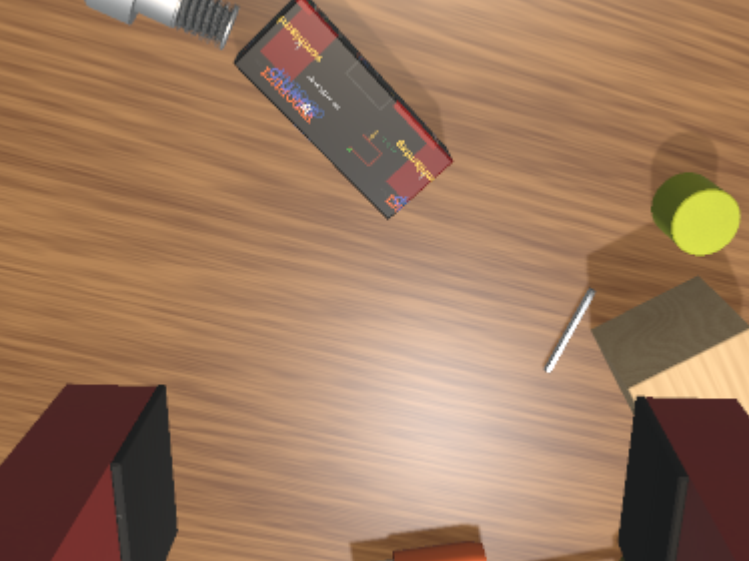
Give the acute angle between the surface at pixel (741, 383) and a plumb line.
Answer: 90 deg
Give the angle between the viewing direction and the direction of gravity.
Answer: 24 deg
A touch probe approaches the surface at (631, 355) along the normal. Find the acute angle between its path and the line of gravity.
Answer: 90 deg
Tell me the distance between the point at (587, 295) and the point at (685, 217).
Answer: 2 inches
